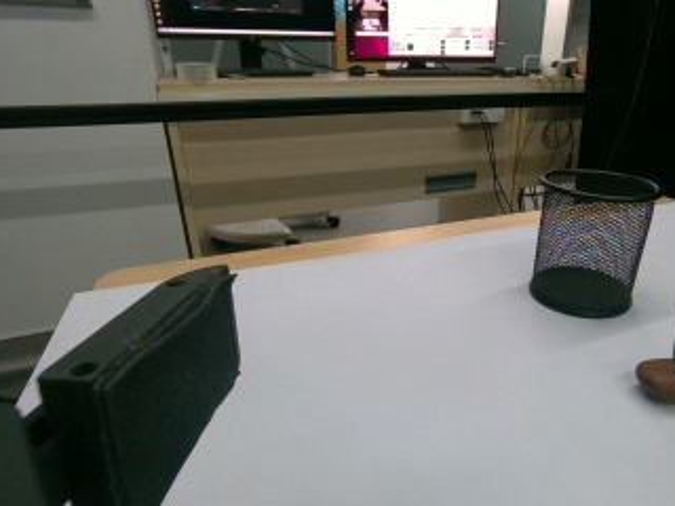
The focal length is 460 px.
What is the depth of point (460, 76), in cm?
170.9
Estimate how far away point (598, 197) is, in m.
0.317
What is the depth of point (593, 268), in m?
0.342
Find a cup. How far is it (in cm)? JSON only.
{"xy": [595, 218], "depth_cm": 32.7}
